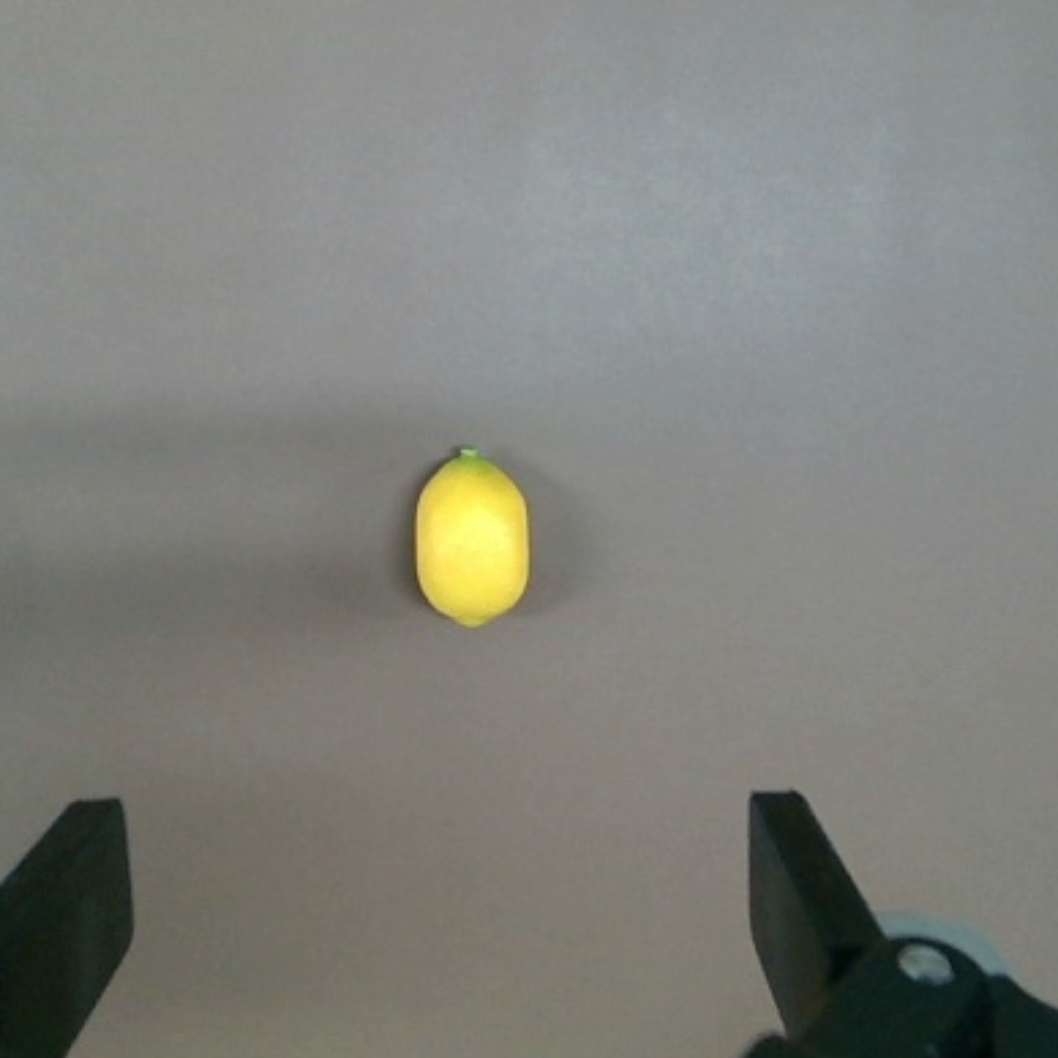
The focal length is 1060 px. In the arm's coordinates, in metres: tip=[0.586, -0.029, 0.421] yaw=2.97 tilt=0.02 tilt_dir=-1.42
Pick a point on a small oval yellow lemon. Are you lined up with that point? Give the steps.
Small oval yellow lemon: pixel (470, 522)
Going straight down, the gripper lands at: (488, 465)
Offset right in the image ≈ -0.009 m
Offset up in the image ≈ -0.026 m
Image right, in the arm's axes = (cos(yaw), sin(yaw)) = (cos(2.97), sin(2.97)) = (-0.985, 0.171)
Image up, in the arm's axes = (-sin(yaw), cos(yaw)) = (-0.171, -0.985)
Move = offset right × image right + offset up × image up = -0.009 × (-0.985, 0.171) + (-0.026) × (-0.171, -0.985) = (0.013, 0.024) m
Goal = tip + move = (0.586, -0.029) + (0.013, 0.024) = (0.599, -0.005) m
Length of the move = √(0.013² + 0.024²) = 0.027 m
Lined up (within 0.02 m)? 0.027 ≥ 0.02, so no
